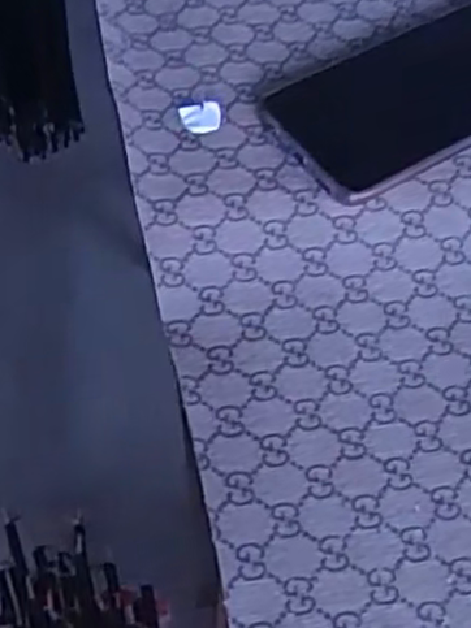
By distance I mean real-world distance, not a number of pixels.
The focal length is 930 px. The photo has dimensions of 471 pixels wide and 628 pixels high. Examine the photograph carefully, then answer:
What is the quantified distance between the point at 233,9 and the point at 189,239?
0.464 feet

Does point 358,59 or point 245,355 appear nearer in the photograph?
point 245,355

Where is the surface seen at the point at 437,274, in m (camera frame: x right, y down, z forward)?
(0.087, -0.017, 0.400)

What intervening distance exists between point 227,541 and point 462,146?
205 mm

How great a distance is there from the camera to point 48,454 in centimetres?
106.4

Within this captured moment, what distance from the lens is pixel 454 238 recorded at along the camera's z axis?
1.329 ft

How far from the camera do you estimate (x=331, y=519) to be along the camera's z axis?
0.350 meters

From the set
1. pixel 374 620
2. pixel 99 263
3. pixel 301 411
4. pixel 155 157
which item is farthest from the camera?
pixel 99 263

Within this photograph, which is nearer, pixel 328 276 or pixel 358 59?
pixel 328 276

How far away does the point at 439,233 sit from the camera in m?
0.405

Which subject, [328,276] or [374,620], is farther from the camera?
[328,276]

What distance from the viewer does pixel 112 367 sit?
1.109 meters

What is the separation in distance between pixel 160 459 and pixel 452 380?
686 mm

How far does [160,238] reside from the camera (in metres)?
0.396

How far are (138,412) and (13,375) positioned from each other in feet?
0.595

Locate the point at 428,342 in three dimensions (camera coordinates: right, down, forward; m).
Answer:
(0.081, 0.012, 0.388)

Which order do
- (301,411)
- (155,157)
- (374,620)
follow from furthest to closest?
1. (155,157)
2. (301,411)
3. (374,620)

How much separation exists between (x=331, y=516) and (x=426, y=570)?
0.040 metres

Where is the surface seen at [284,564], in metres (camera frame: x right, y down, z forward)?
(0.018, 0.092, 0.340)

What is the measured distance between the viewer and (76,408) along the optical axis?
109.1 cm

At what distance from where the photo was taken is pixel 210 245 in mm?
398

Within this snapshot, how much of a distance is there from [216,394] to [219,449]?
2.4 cm

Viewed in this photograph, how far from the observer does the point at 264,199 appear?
0.405 m
